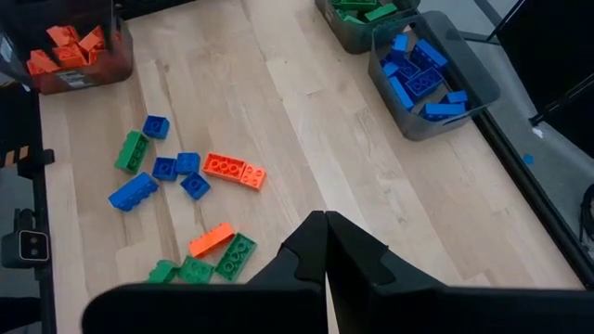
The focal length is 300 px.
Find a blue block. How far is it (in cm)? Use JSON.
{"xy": [141, 186], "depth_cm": 45.8}
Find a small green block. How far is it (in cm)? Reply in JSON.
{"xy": [197, 270], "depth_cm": 42.6}
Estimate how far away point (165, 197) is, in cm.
48.3
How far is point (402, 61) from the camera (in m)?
0.527
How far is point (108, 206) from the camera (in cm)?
48.0
